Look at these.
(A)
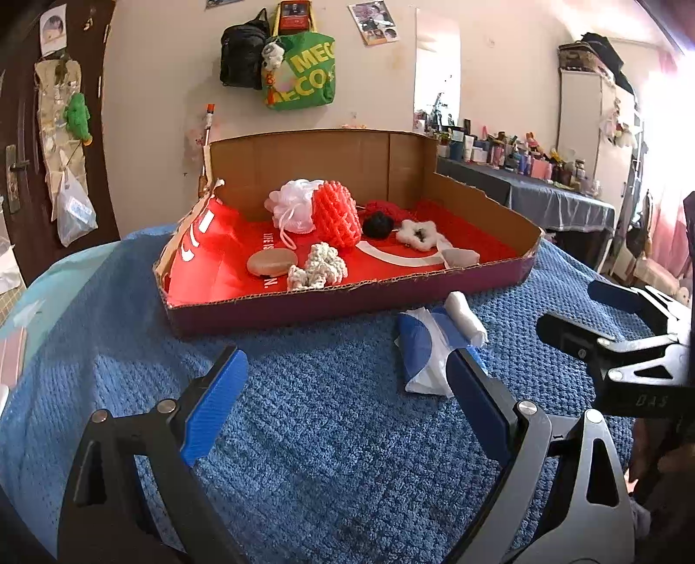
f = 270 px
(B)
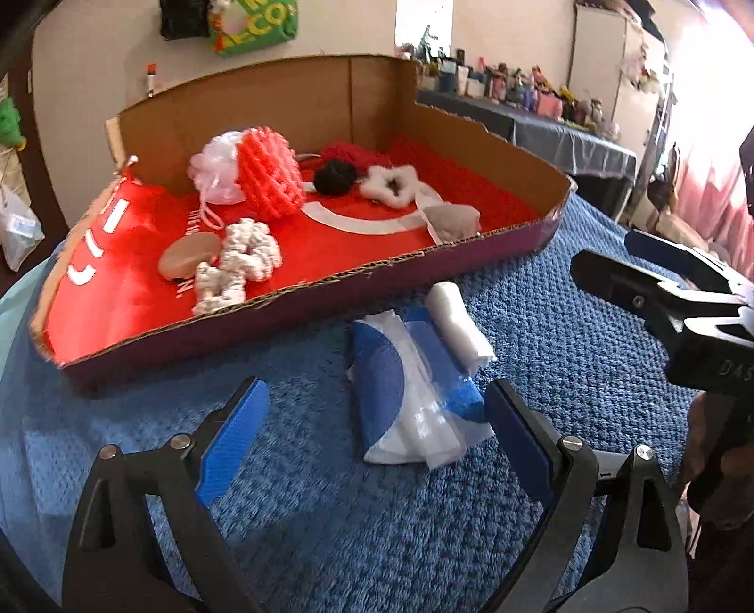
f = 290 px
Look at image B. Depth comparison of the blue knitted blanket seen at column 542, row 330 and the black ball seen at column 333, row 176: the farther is the black ball.
